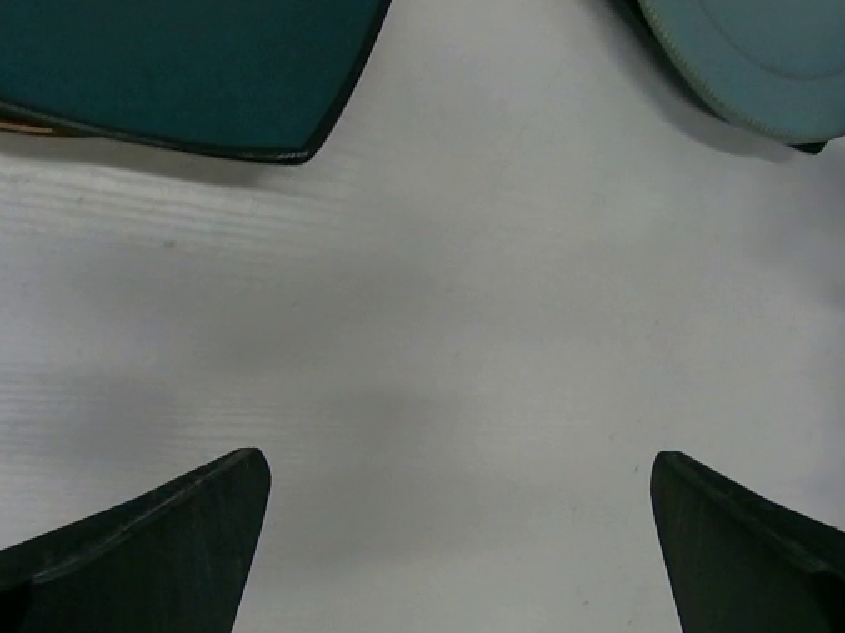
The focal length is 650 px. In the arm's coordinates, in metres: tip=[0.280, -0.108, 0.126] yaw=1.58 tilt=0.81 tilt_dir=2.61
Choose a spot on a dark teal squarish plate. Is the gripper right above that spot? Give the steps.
Dark teal squarish plate: at (240, 69)
Spot straight below the gripper: (328, 379)
Error right in the picture ≈ -0.032 m
Error up in the picture ≈ 0.093 m
Picture right, in the arm's axes = (cos(yaw), sin(yaw)) = (cos(1.58), sin(1.58)) = (-0.009, 1.000)
Picture up, in the arm's axes = (-sin(yaw), cos(yaw)) = (-1.000, -0.009)
Move = error right × picture right + error up × picture up = -0.032 × (-0.009, 1.000) + 0.093 × (-1.000, -0.009) = (-0.093, -0.033) m
New position = tip + move = (0.280, -0.108) + (-0.093, -0.033) = (0.187, -0.141) m
Distance to move = √((-0.093)² + (-0.033)²) = 0.099 m
Lined up (within 0.02 m)? 0.099 ≥ 0.02, so no
